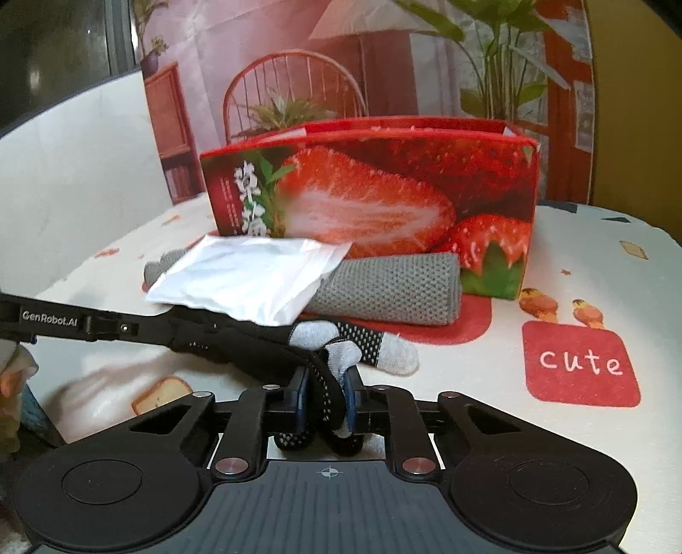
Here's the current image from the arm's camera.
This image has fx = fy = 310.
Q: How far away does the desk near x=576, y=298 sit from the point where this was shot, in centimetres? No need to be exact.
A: 22 centimetres
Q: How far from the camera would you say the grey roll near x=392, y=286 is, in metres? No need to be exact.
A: 0.22 metres
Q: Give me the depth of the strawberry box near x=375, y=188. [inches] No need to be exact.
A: 9 inches
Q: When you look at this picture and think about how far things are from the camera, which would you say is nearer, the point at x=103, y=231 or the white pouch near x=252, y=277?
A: the white pouch near x=252, y=277
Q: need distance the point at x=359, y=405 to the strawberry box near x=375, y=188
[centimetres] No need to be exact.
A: 19 centimetres
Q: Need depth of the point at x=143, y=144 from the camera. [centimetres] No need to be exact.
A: 102 centimetres
